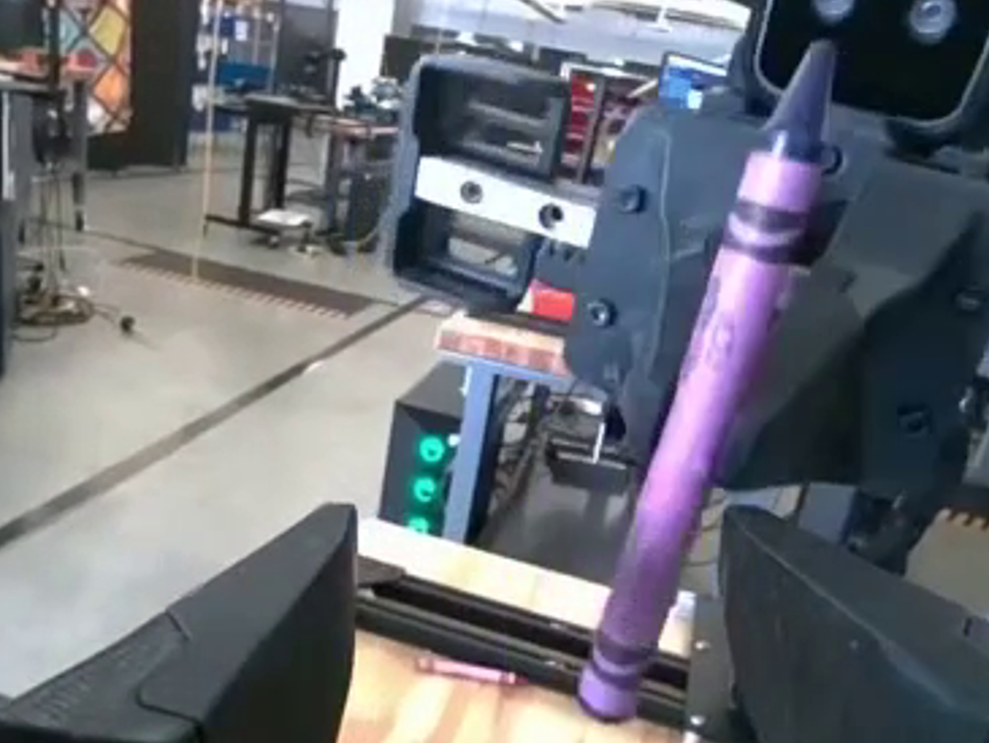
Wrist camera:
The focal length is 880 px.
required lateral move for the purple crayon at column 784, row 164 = right
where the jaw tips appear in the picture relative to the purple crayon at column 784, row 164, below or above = below
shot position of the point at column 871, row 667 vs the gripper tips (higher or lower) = lower
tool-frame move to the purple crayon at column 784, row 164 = right 26 mm, up 46 mm and forward 7 mm
